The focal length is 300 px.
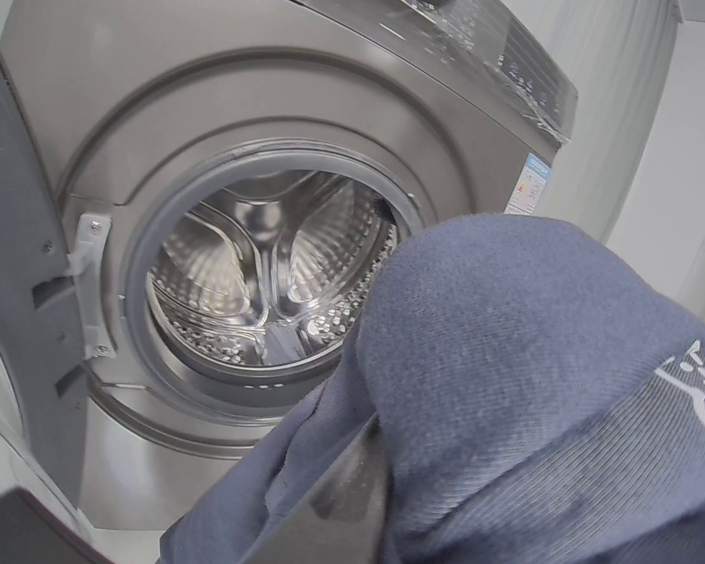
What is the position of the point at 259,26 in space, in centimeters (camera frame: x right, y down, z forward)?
(-7.5, -17.2, 17.0)

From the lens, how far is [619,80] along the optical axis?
103.8cm

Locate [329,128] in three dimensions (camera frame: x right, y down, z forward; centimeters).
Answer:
(-2.4, -12.8, 24.0)

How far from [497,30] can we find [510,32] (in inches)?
0.92

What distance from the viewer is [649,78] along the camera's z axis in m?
1.14

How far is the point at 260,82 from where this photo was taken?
200 millimetres

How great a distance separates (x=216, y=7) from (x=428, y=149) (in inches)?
8.69

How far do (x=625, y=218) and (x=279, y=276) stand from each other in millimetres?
2444

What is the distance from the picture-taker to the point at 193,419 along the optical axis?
0.34 m

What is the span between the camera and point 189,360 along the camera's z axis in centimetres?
36.0

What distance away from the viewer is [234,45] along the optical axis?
0.17 meters

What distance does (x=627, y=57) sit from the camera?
0.98 m

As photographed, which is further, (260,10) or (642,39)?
(642,39)

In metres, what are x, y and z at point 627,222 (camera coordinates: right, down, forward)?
(2.034, -0.412, 1.635)

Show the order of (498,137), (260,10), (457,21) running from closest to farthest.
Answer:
(260,10)
(457,21)
(498,137)

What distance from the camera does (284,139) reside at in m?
0.23

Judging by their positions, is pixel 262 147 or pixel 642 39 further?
pixel 642 39

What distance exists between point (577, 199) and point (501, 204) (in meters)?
1.50

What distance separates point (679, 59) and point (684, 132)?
73.1cm

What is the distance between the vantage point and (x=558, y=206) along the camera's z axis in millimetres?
1291

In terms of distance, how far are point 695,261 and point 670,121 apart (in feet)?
3.72

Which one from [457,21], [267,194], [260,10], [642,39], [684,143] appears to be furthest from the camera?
[684,143]
